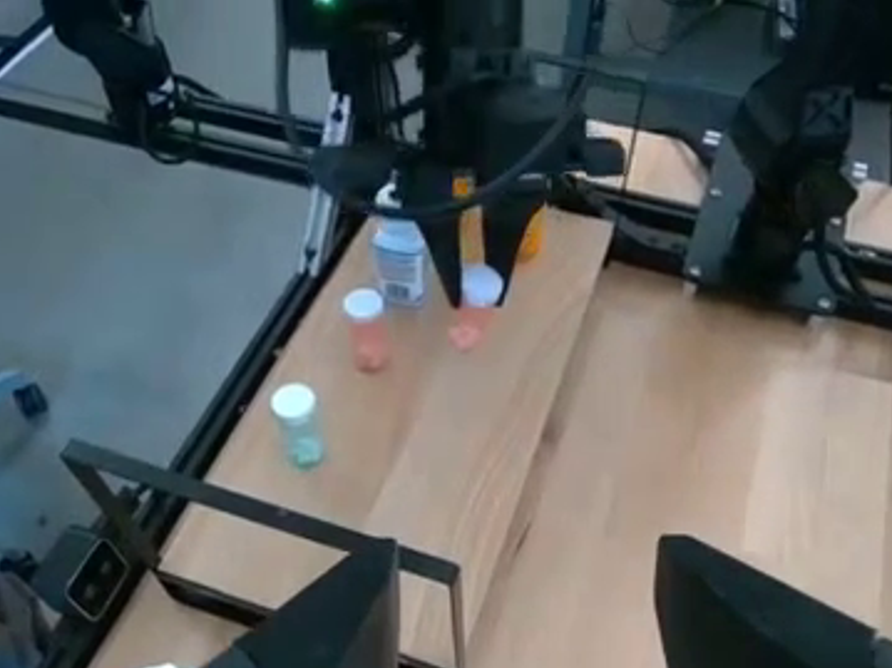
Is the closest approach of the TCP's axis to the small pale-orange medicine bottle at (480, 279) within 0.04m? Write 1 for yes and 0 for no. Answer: 1
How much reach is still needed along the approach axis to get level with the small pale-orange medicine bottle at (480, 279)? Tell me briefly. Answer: Roughly 0.402m ahead of the tips.
